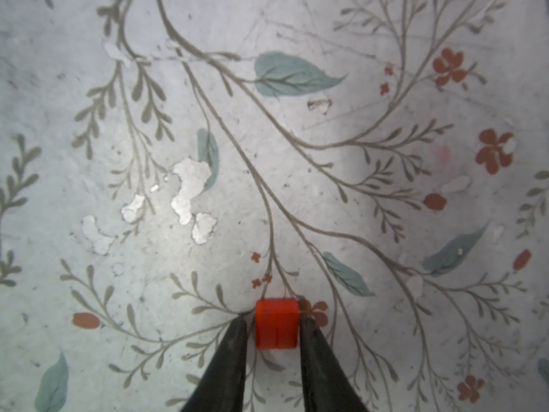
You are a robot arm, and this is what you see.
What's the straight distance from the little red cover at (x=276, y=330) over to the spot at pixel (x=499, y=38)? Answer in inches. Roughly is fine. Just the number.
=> 5
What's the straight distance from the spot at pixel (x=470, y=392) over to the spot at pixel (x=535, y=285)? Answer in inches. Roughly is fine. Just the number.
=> 2
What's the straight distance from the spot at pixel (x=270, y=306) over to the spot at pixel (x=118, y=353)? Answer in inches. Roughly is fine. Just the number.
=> 3
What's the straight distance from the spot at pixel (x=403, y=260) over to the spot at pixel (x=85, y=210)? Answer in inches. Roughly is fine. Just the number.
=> 5
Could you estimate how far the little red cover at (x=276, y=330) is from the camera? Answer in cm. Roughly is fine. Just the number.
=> 9
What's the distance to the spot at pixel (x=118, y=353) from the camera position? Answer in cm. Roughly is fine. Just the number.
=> 10
